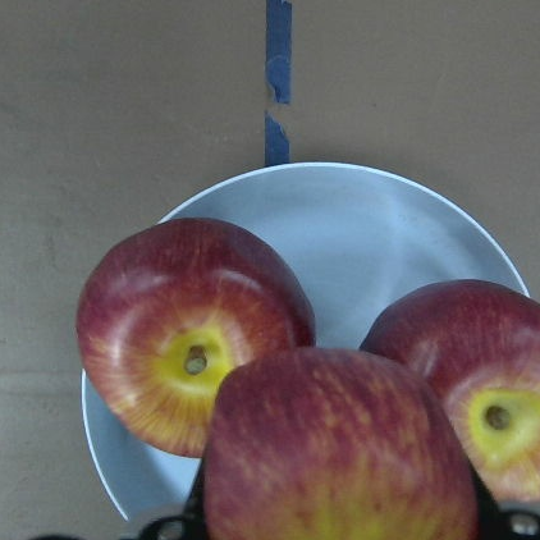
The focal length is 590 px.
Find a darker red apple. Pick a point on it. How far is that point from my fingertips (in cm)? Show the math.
Where the fingertips would meet: pixel (330, 471), depth ≈ 16.0 cm
Darker red apple: pixel (337, 461), depth ≈ 11.4 cm
Ahead = object depth - fingertip depth = 11.4 - 16.0 = -4.6 cm
Right of the fingertips ≈ -0.2 cm
Down from the fingertips ≈ -1.9 cm
Total distance = √(ahead² + right² + down²) = √((-4.6)² + (-0.2)² + (-1.9)²) = 5.0 cm
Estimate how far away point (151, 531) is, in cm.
11.0
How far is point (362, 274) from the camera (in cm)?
24.5
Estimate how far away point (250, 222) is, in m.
0.234
